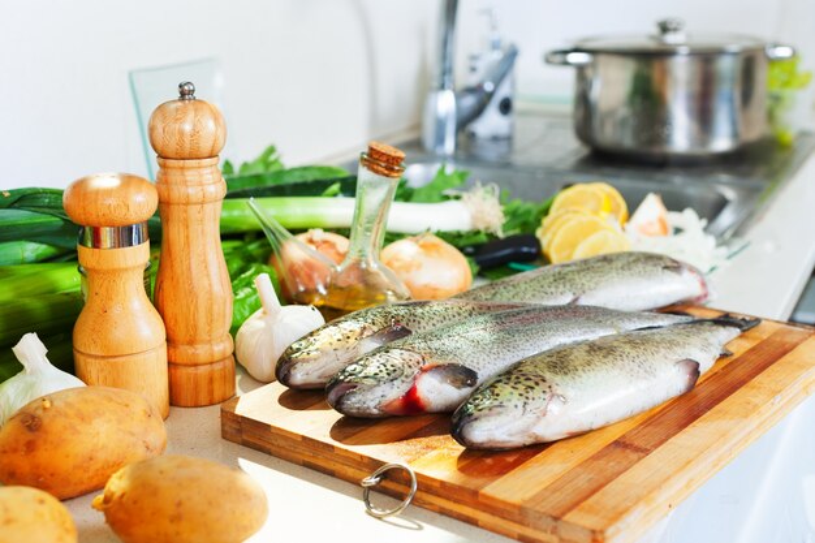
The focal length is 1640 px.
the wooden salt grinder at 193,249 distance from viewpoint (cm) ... 122.6
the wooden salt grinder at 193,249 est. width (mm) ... 43
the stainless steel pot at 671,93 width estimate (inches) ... 8.7
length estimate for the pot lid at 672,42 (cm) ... 22.1
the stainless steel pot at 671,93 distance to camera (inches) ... 75.2
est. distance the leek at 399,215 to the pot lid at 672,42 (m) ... 0.549
